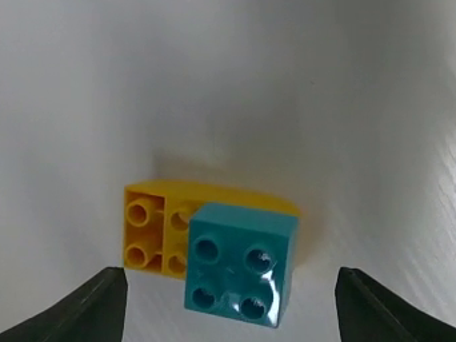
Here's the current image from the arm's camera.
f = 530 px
Which lateral direction in the image, right or left, should the yellow brick at pixel (151, 229) be shifted to align with the gripper?
=> right
The yellow brick at pixel (151, 229) is where the cyan brick at pixel (240, 262) has to end up. Which way does it move, left or right?
=> left
